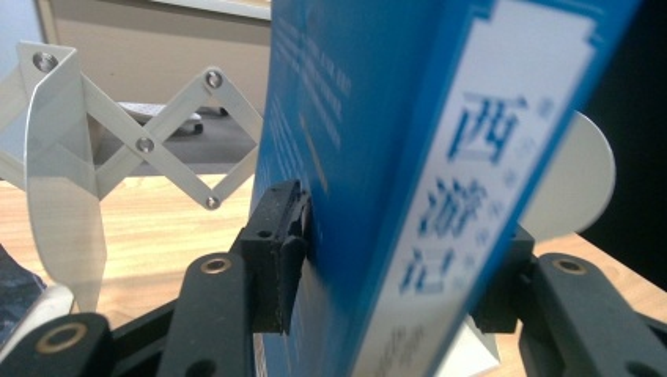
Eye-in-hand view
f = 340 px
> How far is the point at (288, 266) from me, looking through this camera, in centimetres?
~7.5 centimetres
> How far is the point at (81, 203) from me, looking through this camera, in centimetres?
~16.7 centimetres
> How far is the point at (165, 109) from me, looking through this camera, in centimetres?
~20.4 centimetres
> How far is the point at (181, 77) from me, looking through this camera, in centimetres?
~129.0 centimetres
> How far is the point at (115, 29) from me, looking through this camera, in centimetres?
~112.8 centimetres
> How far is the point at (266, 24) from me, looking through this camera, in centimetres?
~129.0 centimetres
